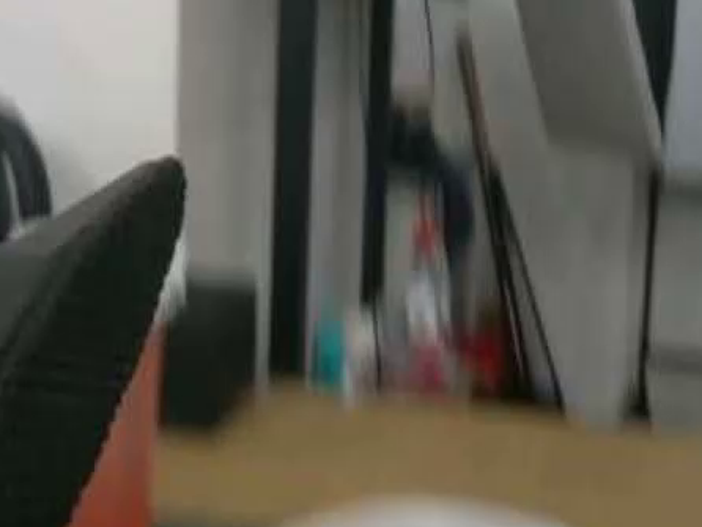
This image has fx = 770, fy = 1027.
Measured from the camera, the spot at x=293, y=249 is 40 inches away.
Depth-wise, of the spot at x=233, y=36 and the spot at x=181, y=372, the nearer is the spot at x=181, y=372.
From the lens, the spot at x=354, y=364 is about 50 inches away.
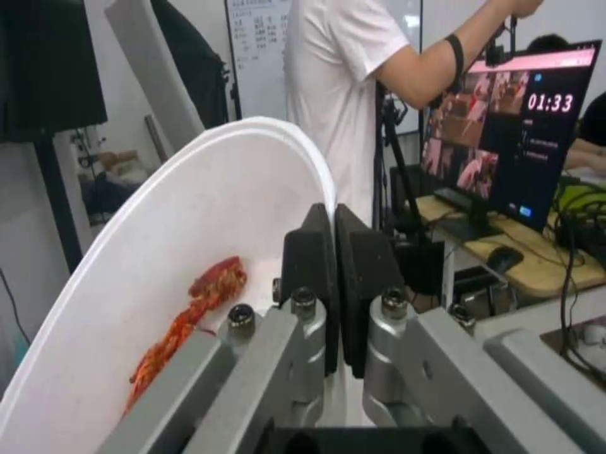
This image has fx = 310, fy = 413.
Measured from the camera, the spot at x=249, y=41 is 87 inches away.
Depth-wise, of the white round bowl seen at x=189, y=252 and the spot at x=127, y=41, the nearer is the white round bowl seen at x=189, y=252.
From the lens, the spot at x=206, y=69 is about 58 inches away.
